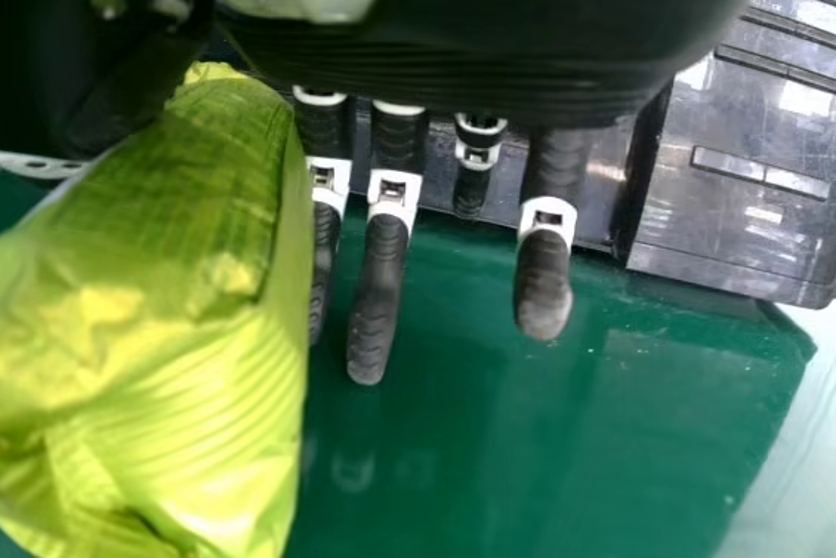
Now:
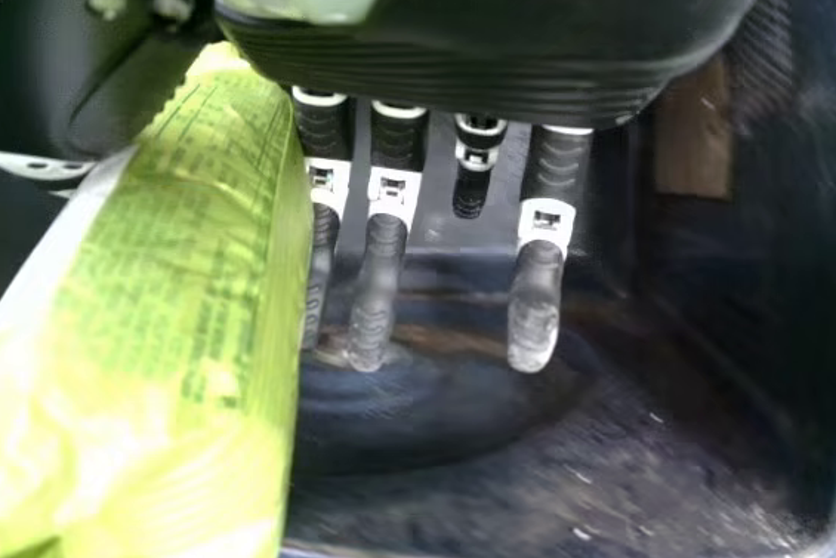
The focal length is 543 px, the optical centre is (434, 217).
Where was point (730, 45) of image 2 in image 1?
out of view
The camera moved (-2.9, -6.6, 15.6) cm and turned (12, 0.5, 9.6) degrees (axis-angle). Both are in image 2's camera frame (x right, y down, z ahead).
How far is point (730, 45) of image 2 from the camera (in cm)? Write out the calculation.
In image 1: out of view, so can't triangulate
Depth by eye ~ 17.1 cm
